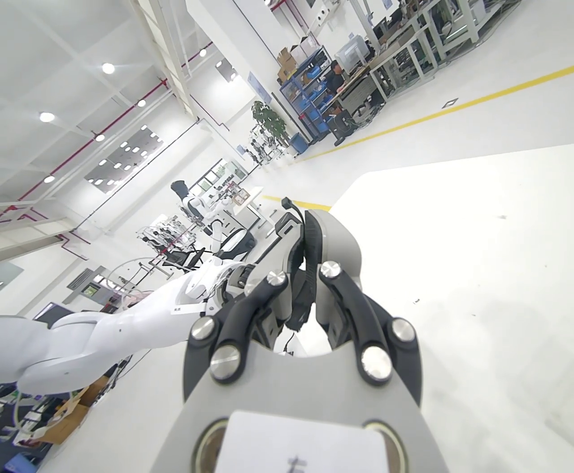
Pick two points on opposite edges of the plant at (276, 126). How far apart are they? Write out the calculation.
True size ≈ 118.7 cm
Opposite edges: (253, 104), (289, 139)
Size in pixels = √((289 - 253)² + (139 - 104)²) = 50 px
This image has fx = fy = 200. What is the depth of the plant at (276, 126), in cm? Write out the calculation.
Distance = focal length × true size / size in pixels = 200 × 118.7 / 50 = 474.8 cm
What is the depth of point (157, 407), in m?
1.832
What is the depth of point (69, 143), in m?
4.892
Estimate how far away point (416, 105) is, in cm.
266.1
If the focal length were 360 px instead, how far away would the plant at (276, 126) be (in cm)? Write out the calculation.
Distance = focal length × true size / size in pixels = 360 × 118.7 / 50 = 854.6 cm
